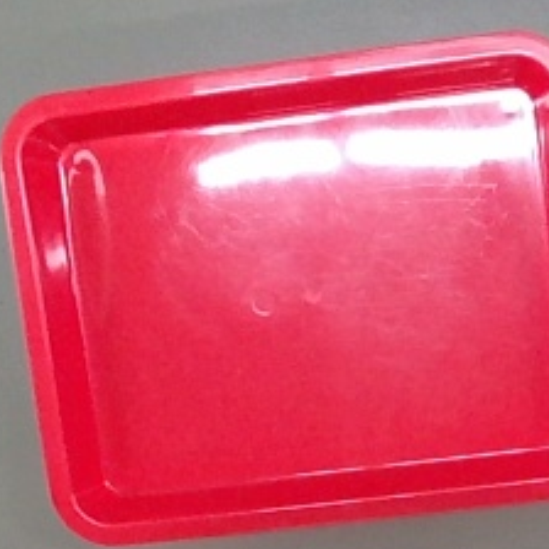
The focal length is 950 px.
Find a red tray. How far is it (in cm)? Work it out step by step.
Location: (310, 278)
Endpoints: (282, 65), (337, 520)
Apparent size = √((337 - 282)² + (520 - 65)²) = 458 px
Real size ≈ 26.1 cm
Distance = focal length × real size / apparent size = 950 × 26.1 / 458 = 54.1 cm
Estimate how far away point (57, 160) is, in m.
0.564
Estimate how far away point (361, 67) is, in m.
0.533
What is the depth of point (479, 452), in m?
0.573
